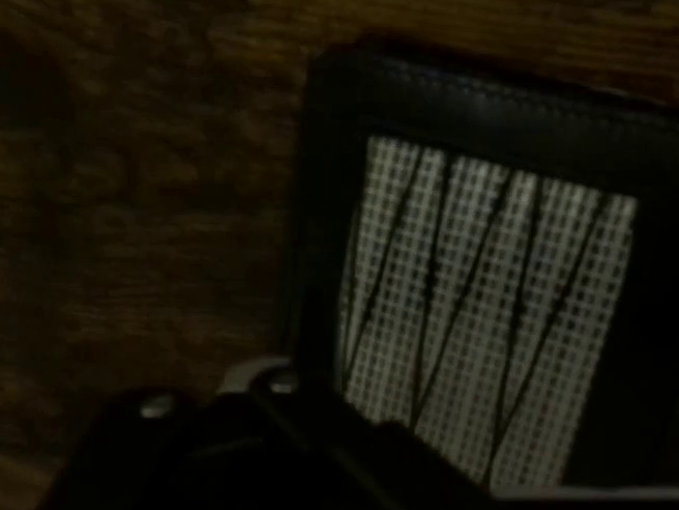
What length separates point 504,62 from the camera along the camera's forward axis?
0.166 metres

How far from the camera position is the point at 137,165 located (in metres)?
0.201

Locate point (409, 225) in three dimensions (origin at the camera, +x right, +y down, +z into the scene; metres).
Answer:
(0.015, -0.006, 0.163)

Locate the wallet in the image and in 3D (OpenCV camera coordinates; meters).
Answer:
[492, 271], at (0.033, 0.003, 0.160)

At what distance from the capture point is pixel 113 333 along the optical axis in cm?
22.5

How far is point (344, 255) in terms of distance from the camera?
0.561 feet

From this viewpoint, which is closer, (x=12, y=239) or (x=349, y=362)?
(x=349, y=362)

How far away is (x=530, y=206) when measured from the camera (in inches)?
6.03

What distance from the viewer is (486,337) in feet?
0.541

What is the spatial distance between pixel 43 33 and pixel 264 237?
7.4 cm

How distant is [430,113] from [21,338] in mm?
150

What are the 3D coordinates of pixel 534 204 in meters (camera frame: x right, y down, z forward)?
(0.040, -0.010, 0.153)

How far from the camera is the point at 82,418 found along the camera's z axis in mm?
241

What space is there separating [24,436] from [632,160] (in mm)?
205

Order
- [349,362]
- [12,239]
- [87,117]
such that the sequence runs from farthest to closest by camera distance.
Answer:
[12,239]
[87,117]
[349,362]

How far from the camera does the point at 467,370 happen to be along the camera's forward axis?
169 mm

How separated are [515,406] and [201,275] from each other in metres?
0.092

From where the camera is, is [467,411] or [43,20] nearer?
[467,411]
